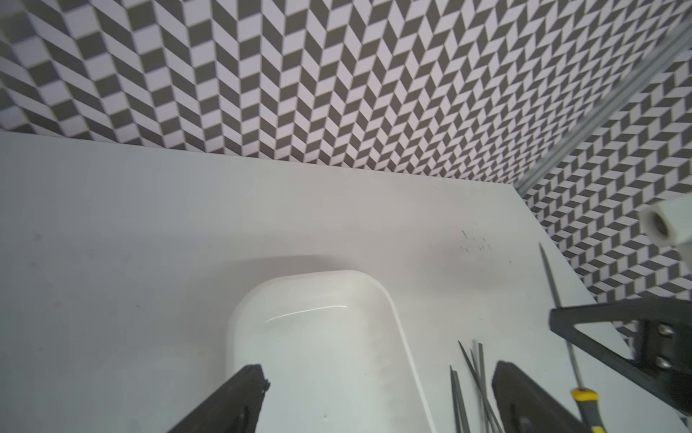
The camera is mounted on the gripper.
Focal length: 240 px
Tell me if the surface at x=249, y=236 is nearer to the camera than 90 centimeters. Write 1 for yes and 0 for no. 1
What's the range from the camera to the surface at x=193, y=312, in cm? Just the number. 26.8
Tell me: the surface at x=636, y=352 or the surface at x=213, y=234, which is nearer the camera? surface at x=636, y=352
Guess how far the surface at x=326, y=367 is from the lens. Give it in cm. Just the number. 28.1
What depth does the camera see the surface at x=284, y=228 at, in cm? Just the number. 37.2
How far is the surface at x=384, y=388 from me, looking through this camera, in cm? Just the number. 28.7
